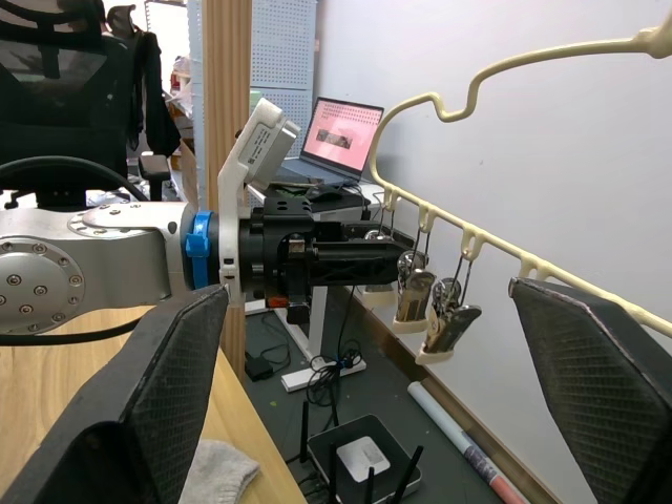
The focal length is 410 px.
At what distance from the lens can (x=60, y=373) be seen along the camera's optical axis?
1.399ft

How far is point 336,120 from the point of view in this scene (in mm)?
1433

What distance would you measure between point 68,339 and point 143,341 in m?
0.21

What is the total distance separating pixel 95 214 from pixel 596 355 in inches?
9.49

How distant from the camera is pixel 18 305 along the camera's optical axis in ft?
0.66

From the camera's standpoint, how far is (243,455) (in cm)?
35.6

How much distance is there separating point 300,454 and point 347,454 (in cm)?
11.9

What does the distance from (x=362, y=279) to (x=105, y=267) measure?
0.14 m

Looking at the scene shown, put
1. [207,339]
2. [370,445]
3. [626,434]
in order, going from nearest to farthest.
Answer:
[626,434]
[207,339]
[370,445]

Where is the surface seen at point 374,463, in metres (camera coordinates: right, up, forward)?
(0.097, -0.540, 1.031)

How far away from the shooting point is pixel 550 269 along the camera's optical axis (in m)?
0.18

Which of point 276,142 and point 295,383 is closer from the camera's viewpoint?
point 276,142

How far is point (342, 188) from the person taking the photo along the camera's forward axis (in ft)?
4.13

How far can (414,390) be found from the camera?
131.8cm

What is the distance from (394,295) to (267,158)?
0.377 feet

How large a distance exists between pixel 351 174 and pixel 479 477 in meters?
0.95

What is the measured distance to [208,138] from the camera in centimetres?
46.3

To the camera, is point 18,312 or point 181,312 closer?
point 181,312

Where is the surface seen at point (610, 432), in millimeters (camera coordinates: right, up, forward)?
(46, -31, 68)

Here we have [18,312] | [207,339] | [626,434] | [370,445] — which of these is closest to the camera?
[626,434]

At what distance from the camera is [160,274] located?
23.2 centimetres

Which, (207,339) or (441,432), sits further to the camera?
(441,432)

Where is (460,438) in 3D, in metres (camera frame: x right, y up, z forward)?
(0.354, -0.536, 1.159)
